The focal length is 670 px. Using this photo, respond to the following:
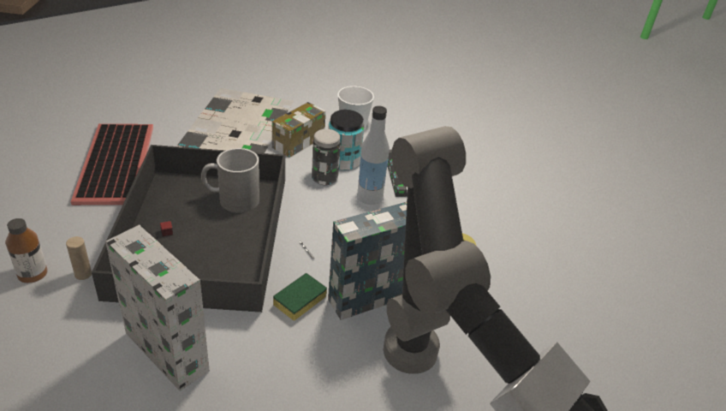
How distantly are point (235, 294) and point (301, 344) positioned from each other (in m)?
0.151

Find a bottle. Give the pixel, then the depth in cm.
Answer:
(25, 252), 120.8 cm

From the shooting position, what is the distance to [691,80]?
2120 mm

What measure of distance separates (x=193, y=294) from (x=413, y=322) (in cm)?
35.1

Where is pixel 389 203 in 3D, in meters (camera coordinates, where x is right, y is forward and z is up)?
(0.059, 1.522, 0.005)

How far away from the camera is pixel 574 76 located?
6.803 ft

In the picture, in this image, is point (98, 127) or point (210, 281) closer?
point (210, 281)

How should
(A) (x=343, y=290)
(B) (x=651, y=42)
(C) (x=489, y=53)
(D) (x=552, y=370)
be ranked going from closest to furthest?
1. (D) (x=552, y=370)
2. (A) (x=343, y=290)
3. (C) (x=489, y=53)
4. (B) (x=651, y=42)

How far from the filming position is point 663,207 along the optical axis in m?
1.594

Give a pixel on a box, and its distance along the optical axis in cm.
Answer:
[160, 306], 98.8 cm

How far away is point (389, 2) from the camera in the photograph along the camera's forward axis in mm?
2395

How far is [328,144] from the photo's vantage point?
4.847 ft

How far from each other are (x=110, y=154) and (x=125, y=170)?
73 millimetres

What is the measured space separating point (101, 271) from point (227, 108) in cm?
70.2

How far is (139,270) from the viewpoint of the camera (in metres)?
1.000

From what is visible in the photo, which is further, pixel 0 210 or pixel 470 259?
pixel 0 210

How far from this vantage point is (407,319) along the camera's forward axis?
1.082 meters

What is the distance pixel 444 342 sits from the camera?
122.5 centimetres

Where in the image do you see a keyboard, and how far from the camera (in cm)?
[112,163], 152.7 cm

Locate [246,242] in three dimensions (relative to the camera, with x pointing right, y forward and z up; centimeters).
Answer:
(-24.0, 138.1, -7.7)
